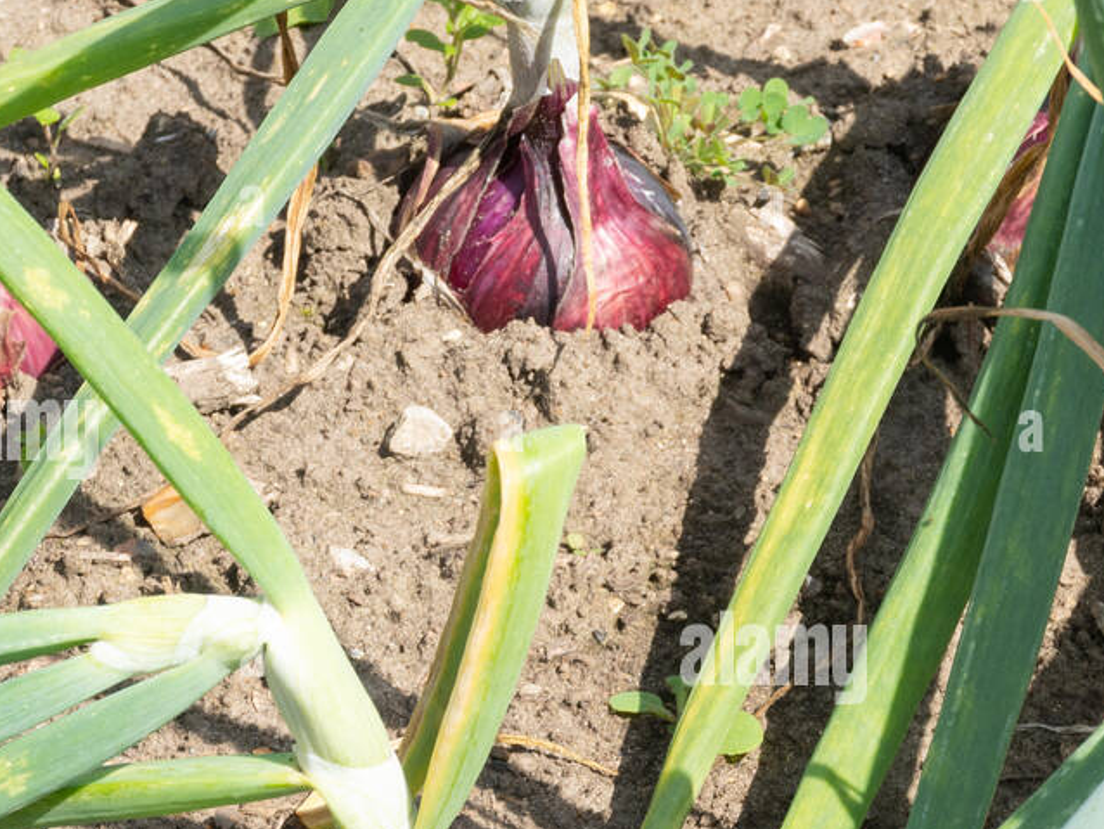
Question: What's the camera's distance to the weed seedling at (x=718, y=118), in inches?
Answer: The depth is 31.8 inches.

